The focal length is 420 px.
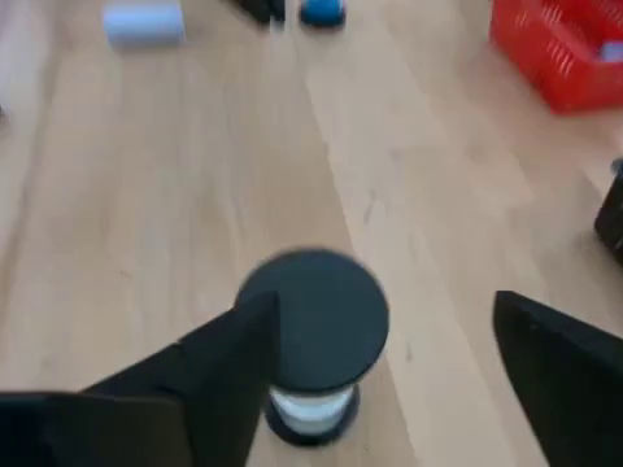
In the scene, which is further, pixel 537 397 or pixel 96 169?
pixel 96 169

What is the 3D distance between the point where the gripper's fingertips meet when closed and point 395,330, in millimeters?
122

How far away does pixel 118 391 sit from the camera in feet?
0.197

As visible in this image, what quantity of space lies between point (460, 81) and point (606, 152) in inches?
5.13

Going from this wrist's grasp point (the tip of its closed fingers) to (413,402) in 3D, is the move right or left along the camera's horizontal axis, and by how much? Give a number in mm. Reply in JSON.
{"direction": "right", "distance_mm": 31}

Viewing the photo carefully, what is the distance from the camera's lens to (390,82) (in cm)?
34.9

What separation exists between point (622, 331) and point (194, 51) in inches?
14.61

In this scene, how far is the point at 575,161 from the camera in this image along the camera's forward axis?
302mm

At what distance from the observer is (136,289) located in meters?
0.233

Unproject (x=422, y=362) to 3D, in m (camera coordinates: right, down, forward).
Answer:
(0.057, 0.067, 0.213)

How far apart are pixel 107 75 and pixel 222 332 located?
0.326 m

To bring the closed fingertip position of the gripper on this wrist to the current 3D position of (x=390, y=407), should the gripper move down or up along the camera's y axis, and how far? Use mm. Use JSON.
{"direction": "down", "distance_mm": 65}

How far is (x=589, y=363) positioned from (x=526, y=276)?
7.69 inches

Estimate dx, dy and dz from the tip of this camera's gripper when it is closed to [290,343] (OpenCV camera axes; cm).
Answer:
(-2.5, 1.1, 0.9)

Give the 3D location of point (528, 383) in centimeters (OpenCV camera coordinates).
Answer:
(4.6, 3.2, 8.6)

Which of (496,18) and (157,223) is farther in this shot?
(496,18)

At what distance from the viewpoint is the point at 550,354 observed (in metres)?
0.077

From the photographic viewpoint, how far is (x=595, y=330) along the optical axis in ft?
0.252

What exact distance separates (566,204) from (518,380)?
235 mm

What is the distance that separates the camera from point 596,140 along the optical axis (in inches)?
12.45

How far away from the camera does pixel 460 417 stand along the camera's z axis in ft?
0.647

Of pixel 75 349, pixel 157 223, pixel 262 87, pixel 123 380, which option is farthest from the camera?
pixel 262 87

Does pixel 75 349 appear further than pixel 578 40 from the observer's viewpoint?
No

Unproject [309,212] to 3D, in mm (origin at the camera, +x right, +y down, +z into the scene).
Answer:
(-1, -13, 268)

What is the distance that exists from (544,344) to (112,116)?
1.041 ft

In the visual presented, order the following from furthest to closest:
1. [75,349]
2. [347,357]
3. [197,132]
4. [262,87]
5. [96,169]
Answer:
[262,87], [197,132], [96,169], [75,349], [347,357]

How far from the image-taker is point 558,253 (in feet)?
0.834
